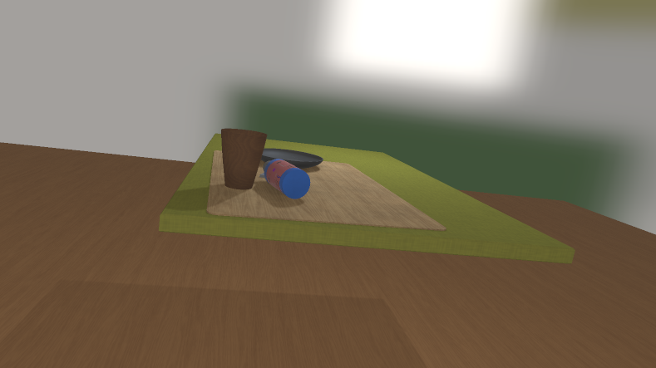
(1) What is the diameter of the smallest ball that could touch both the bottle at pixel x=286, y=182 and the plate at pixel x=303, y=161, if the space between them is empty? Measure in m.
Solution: 0.134m.
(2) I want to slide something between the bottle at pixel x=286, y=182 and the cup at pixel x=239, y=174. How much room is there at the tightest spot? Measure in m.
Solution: 0.022m.
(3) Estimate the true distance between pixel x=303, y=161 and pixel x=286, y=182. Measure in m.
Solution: 0.291m.
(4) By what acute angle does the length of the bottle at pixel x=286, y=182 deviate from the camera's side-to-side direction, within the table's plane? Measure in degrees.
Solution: 62°.
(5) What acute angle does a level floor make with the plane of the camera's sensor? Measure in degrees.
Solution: 78°.
